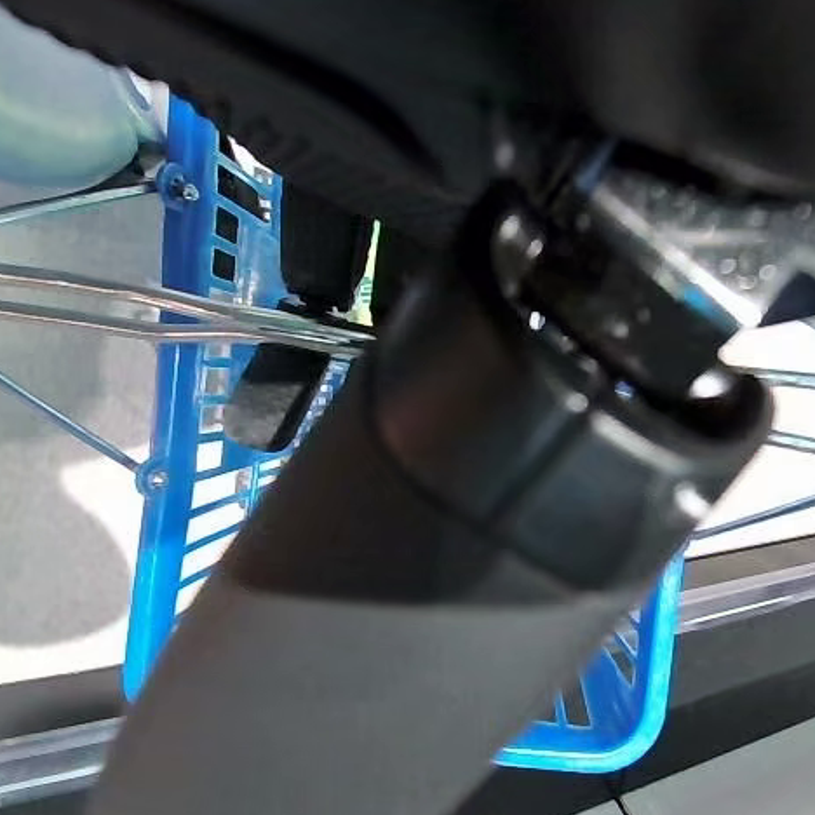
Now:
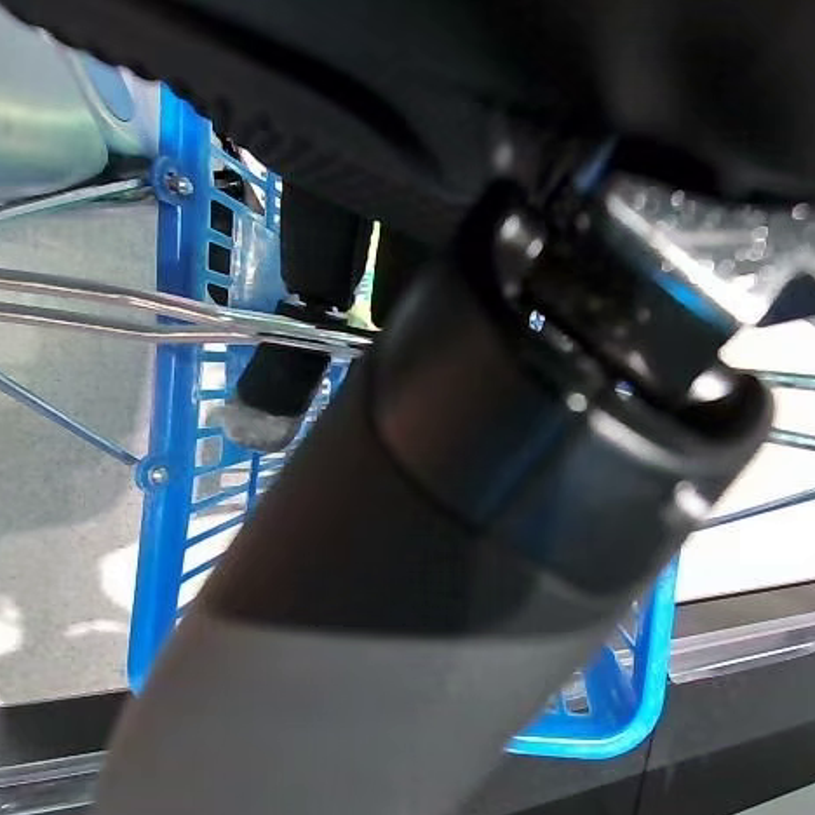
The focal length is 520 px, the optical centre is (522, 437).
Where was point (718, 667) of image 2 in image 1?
[703, 621]
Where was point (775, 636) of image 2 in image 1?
[757, 591]
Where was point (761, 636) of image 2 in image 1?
[743, 591]
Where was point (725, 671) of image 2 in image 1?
[709, 624]
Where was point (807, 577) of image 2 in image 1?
[786, 536]
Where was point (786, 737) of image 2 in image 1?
[765, 685]
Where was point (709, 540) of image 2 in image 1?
hidden
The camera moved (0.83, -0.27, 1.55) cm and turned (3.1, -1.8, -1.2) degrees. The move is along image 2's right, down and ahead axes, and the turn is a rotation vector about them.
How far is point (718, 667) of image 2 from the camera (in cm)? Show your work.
In image 1: (703, 621)
Lens distortion: small
With the camera's turn undone = (703, 621) rotated by (-3.1, 1.8, 1.2) degrees = (721, 660)
Disparity in y = 660 - 667 = -7 px, too small to triangulate
Depth by eye ~ 66.7 cm
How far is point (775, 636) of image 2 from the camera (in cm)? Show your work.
In image 1: (757, 591)
Lens distortion: small
With the camera's turn undone = (757, 591) rotated by (-3.1, 1.8, 1.2) degrees = (778, 630)
Disparity in y = 630 - 636 = -6 px, too small to triangulate
Depth by eye ~ 73.0 cm
